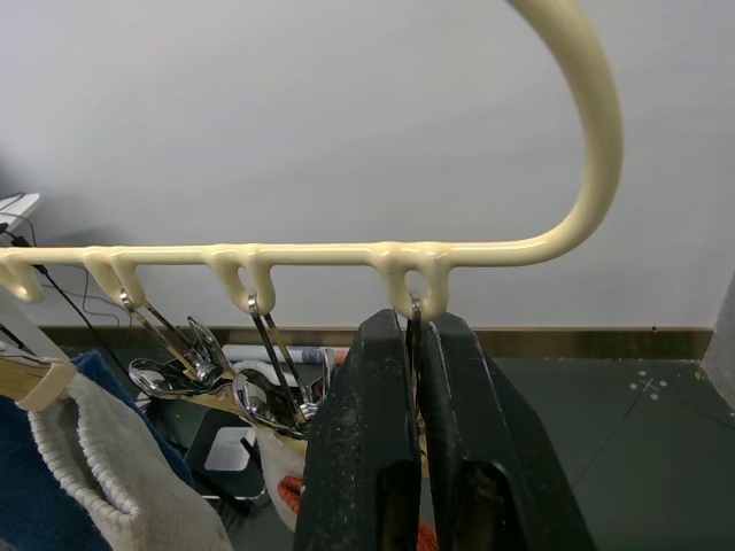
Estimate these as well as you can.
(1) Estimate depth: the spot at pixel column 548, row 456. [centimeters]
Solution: 6.2 cm
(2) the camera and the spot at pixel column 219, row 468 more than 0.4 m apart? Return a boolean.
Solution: True
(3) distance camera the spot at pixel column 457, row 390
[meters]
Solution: 0.069 m
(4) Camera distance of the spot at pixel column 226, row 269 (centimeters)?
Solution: 11.0 cm
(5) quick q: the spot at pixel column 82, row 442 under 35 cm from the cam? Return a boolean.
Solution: True
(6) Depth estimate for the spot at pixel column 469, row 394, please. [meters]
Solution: 0.068 m
